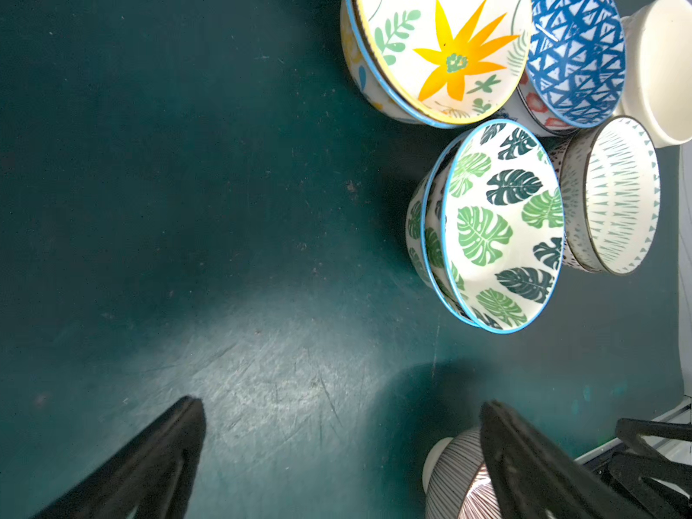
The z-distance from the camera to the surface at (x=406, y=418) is 22.3 centimeters.
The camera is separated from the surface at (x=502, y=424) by 8.7 centimeters.
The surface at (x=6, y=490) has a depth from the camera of 12.7 centimeters.
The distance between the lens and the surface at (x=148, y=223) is 14.7 centimeters.
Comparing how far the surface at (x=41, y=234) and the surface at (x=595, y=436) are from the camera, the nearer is the surface at (x=41, y=234).
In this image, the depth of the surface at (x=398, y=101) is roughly 14.9 centimeters.
